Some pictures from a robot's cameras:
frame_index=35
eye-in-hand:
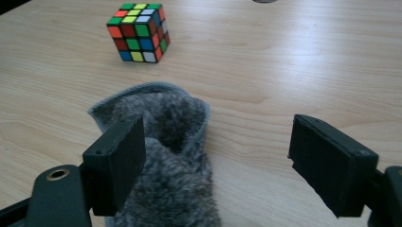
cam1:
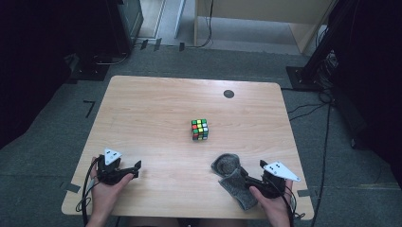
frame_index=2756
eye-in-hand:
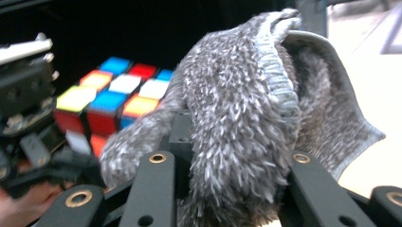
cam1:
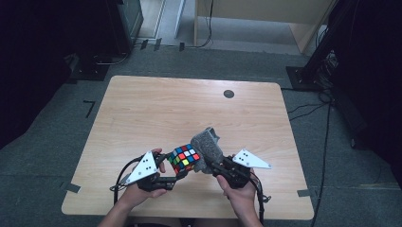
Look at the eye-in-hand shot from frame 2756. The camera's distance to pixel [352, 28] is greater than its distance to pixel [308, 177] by 211.2 cm.
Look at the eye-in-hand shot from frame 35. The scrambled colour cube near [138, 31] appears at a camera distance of 25.4 cm.
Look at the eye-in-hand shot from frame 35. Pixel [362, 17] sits 30.7 cm from the camera.
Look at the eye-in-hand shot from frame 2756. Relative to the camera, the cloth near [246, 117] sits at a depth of 6.6 cm.
